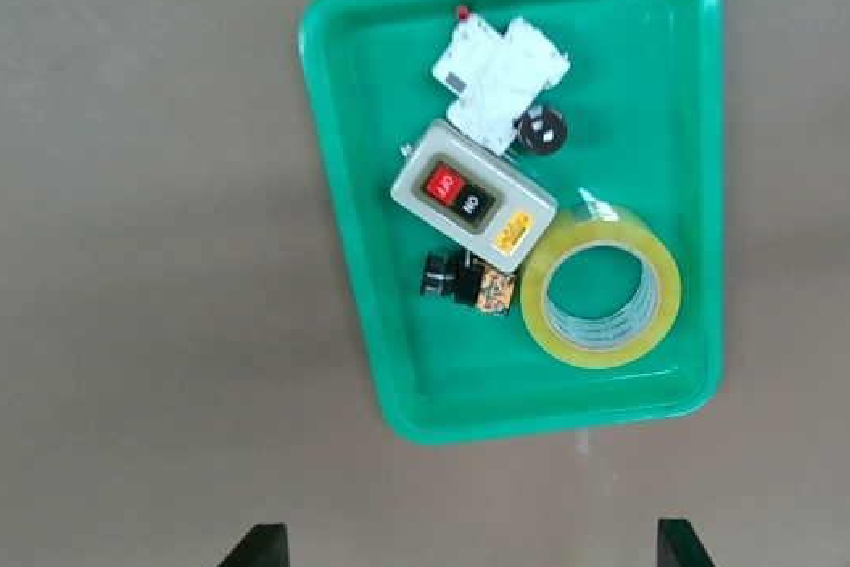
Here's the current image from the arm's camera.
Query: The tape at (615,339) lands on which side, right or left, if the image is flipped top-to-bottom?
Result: right
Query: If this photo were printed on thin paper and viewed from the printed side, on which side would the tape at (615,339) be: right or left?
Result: right
